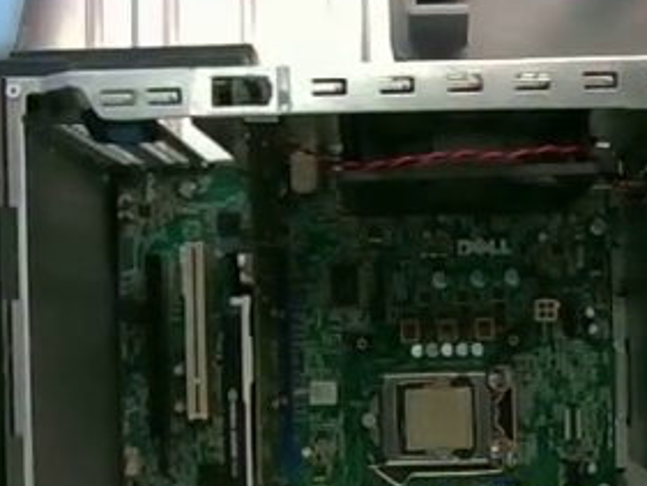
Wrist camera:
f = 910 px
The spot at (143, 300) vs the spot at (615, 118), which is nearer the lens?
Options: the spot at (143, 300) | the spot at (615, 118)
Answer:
the spot at (615, 118)
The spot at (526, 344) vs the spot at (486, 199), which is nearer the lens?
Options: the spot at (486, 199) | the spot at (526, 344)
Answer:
the spot at (486, 199)
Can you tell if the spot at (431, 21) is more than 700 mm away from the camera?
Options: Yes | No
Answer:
No
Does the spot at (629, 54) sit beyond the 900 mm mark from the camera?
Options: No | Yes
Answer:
No
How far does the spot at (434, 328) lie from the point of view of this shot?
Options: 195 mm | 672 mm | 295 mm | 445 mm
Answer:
445 mm
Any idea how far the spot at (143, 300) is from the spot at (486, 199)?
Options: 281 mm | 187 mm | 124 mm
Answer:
187 mm
